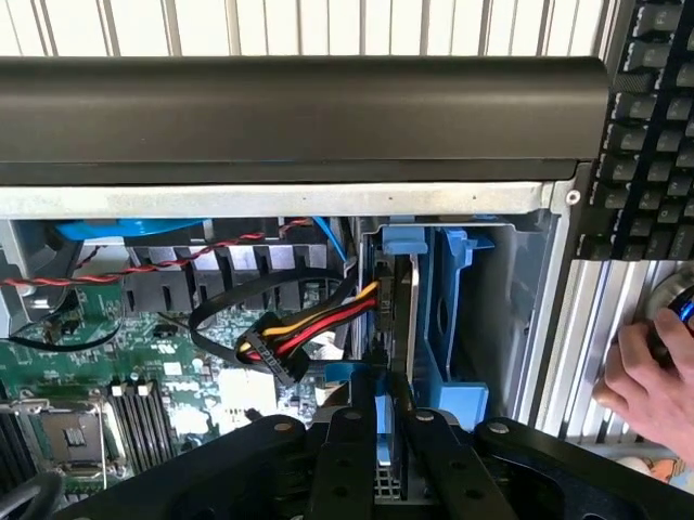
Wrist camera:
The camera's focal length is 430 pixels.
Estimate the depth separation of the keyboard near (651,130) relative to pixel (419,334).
about 3.7 cm

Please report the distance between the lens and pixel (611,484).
about 8.1 cm

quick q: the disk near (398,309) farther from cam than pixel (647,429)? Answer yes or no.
no

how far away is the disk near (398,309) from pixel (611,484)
about 10.4 cm

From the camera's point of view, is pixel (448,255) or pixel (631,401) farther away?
pixel (631,401)

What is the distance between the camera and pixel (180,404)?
about 36.2 cm

